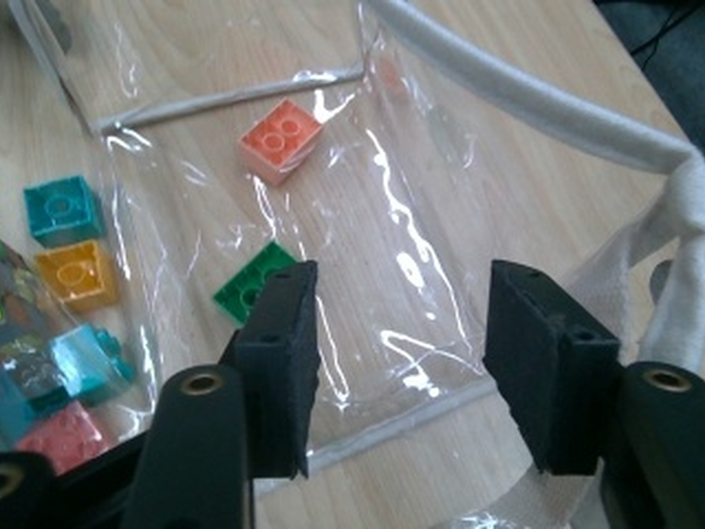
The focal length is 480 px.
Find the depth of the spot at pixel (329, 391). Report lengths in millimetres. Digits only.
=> 270
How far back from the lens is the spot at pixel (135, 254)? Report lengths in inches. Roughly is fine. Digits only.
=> 11
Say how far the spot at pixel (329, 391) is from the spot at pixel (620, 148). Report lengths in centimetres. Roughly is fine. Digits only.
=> 21
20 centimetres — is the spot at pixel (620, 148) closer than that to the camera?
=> Yes.
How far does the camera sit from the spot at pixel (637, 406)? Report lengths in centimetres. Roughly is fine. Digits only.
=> 6
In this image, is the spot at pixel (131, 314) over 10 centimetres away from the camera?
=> Yes.
